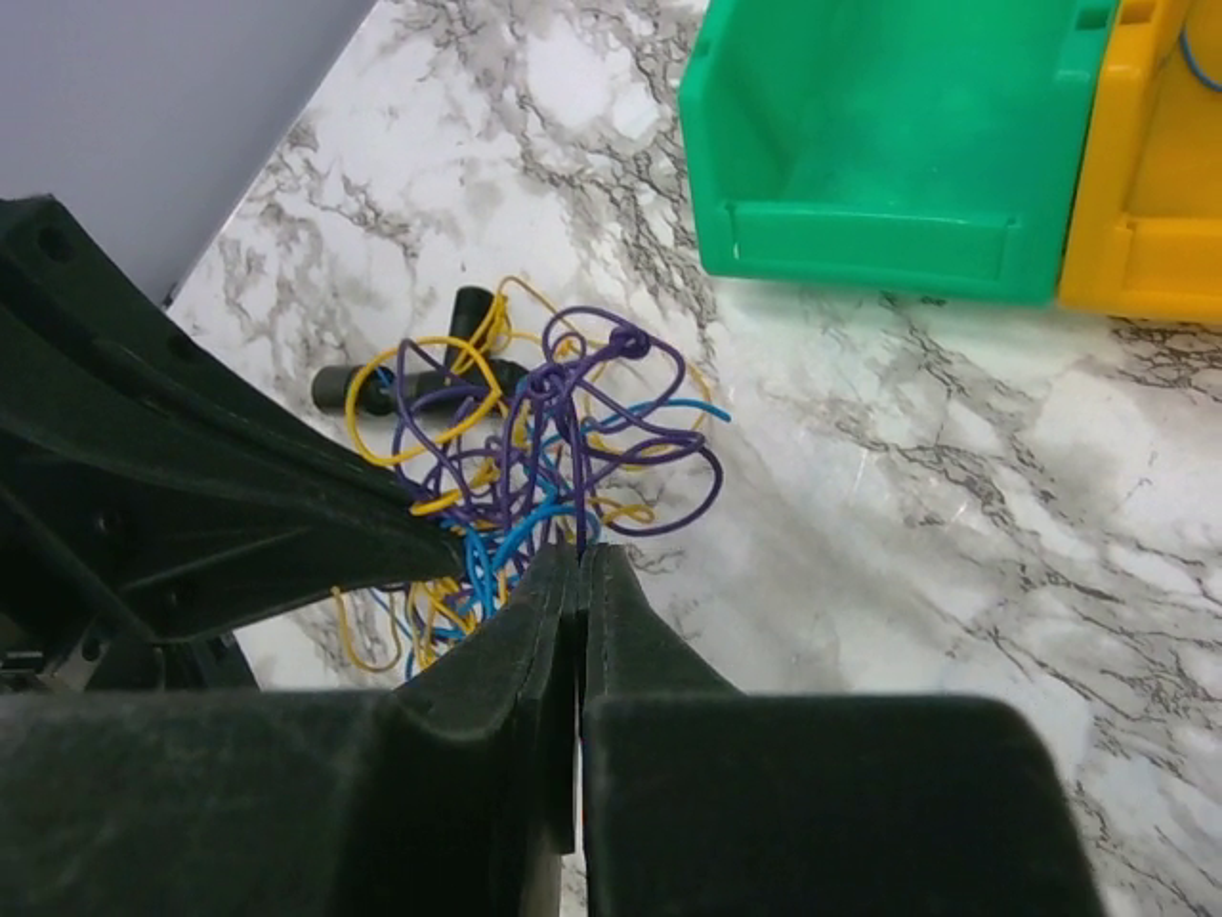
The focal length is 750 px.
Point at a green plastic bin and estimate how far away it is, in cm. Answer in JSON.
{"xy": [888, 144], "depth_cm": 28.9}
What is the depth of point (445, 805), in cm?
4.7
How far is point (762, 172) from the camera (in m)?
0.285
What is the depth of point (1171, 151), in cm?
24.0
